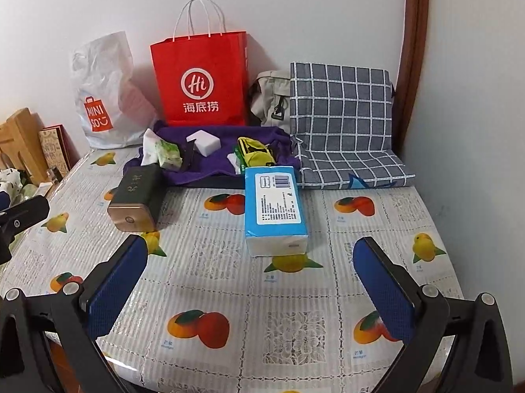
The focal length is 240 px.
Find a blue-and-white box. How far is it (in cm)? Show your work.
Location: (275, 219)
Edges: (245, 212), (301, 209)
Size in pixels = √((301 - 245)² + (212 - 209)²) = 56 px
Physical size ≈ 8.6 cm
Depth = focal length · physical size / size in pixels = 240 · 8.6 / 56 = 36.9 cm
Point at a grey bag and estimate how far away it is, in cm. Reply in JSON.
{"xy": [270, 100], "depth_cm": 60.7}
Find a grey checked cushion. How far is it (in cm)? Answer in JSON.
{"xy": [340, 107], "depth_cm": 53.4}
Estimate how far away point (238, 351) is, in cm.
23.7
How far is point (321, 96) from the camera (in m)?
0.523
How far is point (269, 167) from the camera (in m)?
0.441
